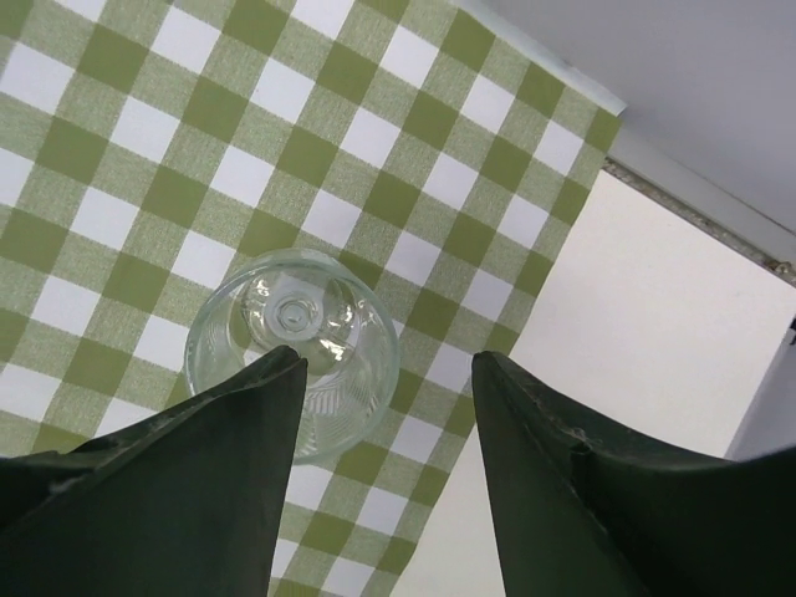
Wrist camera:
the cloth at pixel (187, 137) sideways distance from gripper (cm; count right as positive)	-10.0
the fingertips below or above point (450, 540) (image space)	above
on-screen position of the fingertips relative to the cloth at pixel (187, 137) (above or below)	below
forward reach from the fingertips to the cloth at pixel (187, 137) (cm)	13.1
